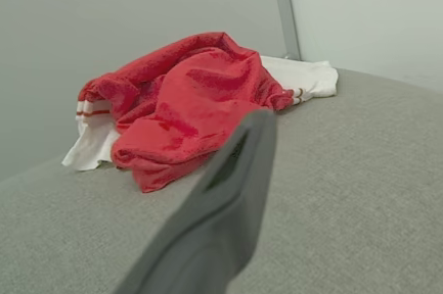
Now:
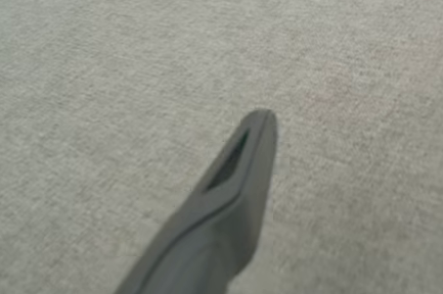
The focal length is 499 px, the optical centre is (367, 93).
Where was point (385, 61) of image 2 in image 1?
out of view
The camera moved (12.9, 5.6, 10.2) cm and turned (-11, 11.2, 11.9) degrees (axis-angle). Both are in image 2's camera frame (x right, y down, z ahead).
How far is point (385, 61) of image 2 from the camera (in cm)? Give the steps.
Match in image 1: out of view, so can't triangulate
Depth ≈ 16.4 cm
